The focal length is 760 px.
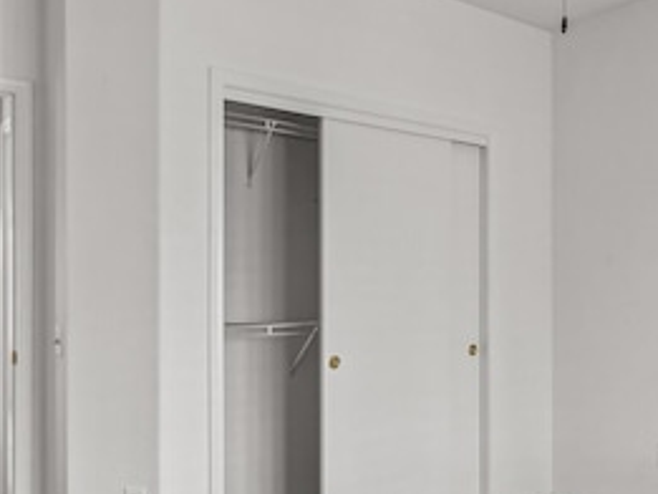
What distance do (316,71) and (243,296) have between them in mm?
1214

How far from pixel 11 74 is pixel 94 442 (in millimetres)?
1545

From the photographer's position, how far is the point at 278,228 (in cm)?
413

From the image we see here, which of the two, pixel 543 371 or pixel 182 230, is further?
pixel 543 371

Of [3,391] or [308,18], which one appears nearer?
[308,18]

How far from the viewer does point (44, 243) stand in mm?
3415

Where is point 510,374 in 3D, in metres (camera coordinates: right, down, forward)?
(1.00, 0.70, 4.04)

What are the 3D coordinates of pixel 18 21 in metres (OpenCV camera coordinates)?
(-1.23, -0.92, 3.46)

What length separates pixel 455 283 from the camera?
397 cm

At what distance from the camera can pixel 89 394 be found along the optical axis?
311 centimetres

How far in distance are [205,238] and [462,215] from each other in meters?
1.47

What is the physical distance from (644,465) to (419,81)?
224 centimetres

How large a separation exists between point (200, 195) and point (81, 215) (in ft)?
1.45

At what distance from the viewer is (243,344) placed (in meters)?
4.01

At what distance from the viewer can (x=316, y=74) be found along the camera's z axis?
136 inches

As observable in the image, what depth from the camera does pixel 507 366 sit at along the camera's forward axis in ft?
13.2

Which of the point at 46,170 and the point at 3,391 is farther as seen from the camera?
the point at 3,391

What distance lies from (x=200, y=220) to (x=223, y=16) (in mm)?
833

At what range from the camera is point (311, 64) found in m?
3.46

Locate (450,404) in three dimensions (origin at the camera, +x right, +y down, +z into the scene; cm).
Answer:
(63, 82, 386)

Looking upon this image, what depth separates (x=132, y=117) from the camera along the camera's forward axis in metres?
3.13
